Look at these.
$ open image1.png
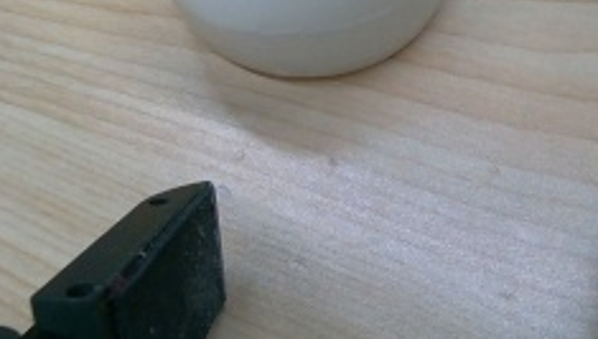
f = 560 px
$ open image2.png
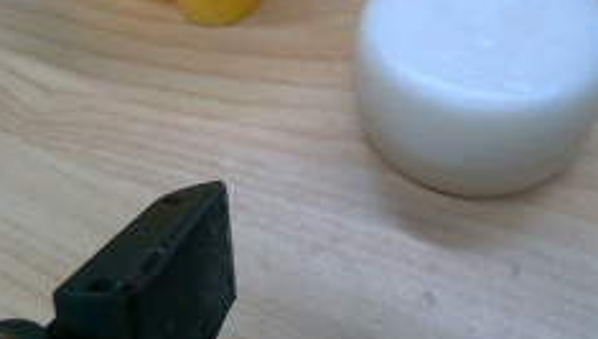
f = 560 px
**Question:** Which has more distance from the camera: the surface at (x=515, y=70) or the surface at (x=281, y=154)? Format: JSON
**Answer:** {"result": "surface at (x=281, y=154)"}

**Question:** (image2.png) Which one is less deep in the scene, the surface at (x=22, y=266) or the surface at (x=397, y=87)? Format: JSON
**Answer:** {"result": "surface at (x=397, y=87)"}

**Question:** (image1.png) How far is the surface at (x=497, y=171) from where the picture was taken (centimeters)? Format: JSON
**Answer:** {"result_cm": 10.9}

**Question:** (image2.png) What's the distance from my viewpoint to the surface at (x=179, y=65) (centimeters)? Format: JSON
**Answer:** {"result_cm": 18.8}

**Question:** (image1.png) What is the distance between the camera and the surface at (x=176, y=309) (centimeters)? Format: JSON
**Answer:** {"result_cm": 7.7}

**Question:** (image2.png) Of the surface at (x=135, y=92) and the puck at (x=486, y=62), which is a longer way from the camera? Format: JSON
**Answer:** {"result": "surface at (x=135, y=92)"}

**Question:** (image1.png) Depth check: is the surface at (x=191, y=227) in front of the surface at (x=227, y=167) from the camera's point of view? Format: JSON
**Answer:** {"result": true}

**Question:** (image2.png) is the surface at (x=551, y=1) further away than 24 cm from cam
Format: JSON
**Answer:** {"result": false}

